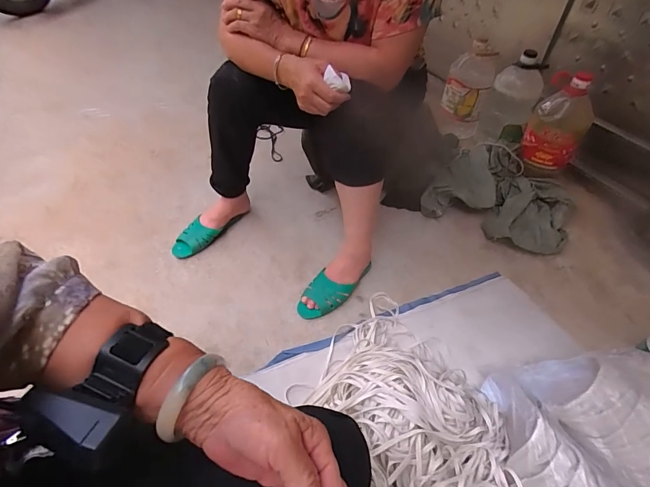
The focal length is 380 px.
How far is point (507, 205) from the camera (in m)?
1.086
